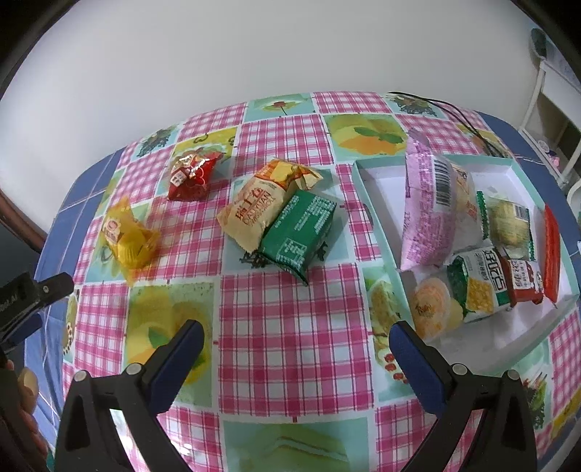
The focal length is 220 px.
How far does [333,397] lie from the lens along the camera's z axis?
0.477ft

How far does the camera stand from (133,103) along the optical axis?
0.299 m

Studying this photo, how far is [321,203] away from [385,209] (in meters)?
0.071

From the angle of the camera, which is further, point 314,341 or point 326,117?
point 326,117

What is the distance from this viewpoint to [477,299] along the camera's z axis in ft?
0.443

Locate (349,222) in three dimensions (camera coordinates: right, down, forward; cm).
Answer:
(5.4, -3.3, 21.4)

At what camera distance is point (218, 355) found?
0.169 m

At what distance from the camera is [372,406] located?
137 millimetres

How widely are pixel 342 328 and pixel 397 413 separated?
89 mm

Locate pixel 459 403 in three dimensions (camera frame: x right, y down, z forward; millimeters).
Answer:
(52, 46, 44)

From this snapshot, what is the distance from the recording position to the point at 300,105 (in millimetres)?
318

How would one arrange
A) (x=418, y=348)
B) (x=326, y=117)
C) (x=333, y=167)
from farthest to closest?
1. (x=326, y=117)
2. (x=333, y=167)
3. (x=418, y=348)

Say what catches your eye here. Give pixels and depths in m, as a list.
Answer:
- white shallow tray (381, 181): 0.228 m

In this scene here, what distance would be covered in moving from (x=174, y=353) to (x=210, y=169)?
199 mm

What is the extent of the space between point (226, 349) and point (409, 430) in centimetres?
17.1

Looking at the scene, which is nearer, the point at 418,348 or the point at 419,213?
the point at 418,348

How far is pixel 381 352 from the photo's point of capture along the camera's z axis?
15.7 centimetres

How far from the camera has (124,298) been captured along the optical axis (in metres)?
0.203
